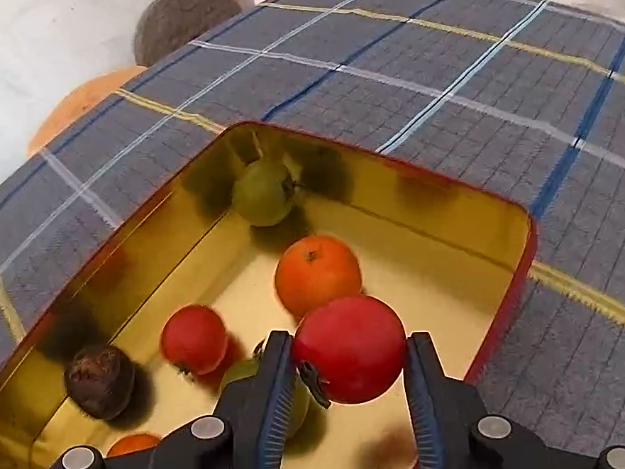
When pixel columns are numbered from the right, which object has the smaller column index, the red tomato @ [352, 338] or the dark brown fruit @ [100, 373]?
the red tomato

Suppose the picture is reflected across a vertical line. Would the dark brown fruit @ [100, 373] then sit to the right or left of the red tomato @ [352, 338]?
right

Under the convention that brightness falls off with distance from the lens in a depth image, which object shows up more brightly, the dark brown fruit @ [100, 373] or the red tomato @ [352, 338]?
the red tomato

